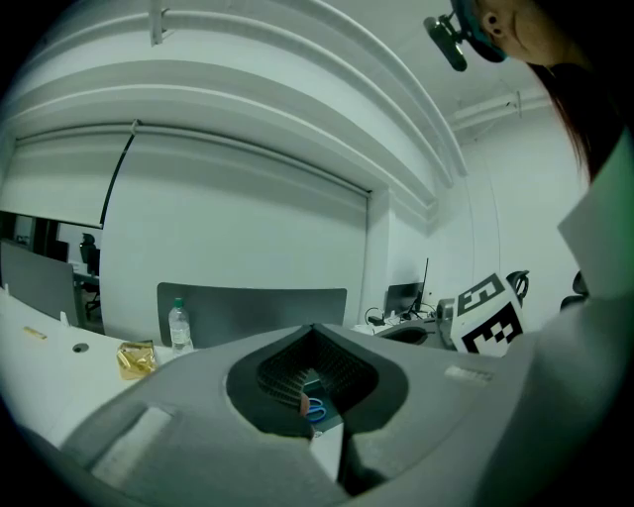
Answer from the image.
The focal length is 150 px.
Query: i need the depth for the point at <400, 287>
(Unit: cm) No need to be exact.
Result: 107 cm
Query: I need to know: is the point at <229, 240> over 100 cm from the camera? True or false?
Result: false
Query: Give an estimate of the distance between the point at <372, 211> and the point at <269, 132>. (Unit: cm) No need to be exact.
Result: 99 cm
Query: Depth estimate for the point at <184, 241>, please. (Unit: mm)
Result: 609 mm
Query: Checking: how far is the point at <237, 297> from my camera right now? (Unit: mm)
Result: 499 mm
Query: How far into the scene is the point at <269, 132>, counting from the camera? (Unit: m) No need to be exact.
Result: 0.69 m
